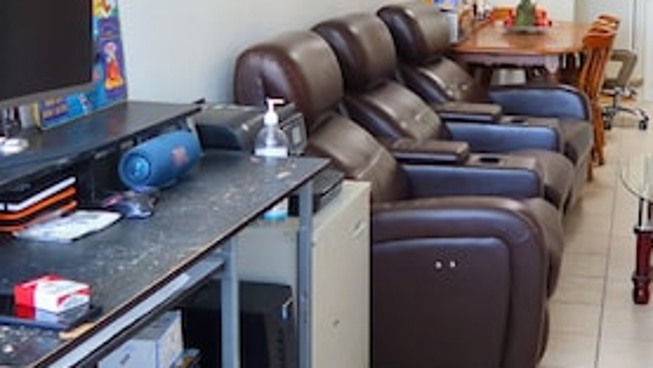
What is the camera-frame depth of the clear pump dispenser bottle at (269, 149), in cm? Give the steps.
Edge pixels: (272, 98), (271, 220)
Real size across the view ~ 32.2 cm
Size in pixels = sqrt((272 - 271)**2 + (220 - 98)**2) = 122 px
Focal length ~ 980 px
Depth = focal length * real size / size in pixels = 980 * 32.2 / 122 = 258.7 cm
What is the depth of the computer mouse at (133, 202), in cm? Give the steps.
Edge pixels: (101, 204), (157, 204)
Real size across the view ~ 11.7 cm
Size in pixels = 157 - 101 = 56 px
Depth = focal length * real size / size in pixels = 980 * 11.7 / 56 = 204.8 cm
